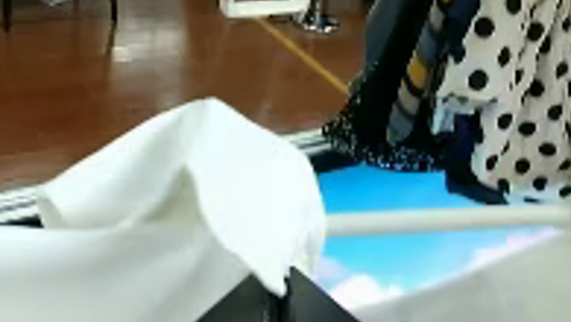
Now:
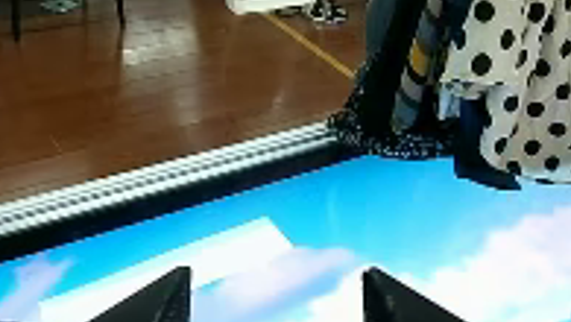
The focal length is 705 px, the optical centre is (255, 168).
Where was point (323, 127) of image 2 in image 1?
[319, 134]
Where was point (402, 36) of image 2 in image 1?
[402, 48]
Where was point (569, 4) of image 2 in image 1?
[567, 25]
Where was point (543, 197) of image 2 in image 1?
[530, 215]
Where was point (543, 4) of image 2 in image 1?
[541, 24]
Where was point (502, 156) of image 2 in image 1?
[492, 173]
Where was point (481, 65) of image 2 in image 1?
[478, 81]
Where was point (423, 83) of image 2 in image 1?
[420, 96]
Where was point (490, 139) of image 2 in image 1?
[481, 155]
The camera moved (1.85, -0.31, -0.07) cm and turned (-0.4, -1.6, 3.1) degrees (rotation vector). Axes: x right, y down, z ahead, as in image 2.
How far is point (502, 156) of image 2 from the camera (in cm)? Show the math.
Match in image 1: (492, 173)
Lens distortion: small
With the camera's turn undone = (492, 173) rotated by (0.4, 1.6, -3.1) degrees = (514, 155)
Disparity in x = 514 − 502 = 12 px
Pixels from centre = 514 − 255 = 259 px
Depth = (focal length × move right − pixels from centre × move ahead) / disparity = (705 × 1.85 − 259 × (-0.07)) / 12 = (1304.25 − (-18.13)) / 12 = 1322.38 / 12 = 110.2 cm
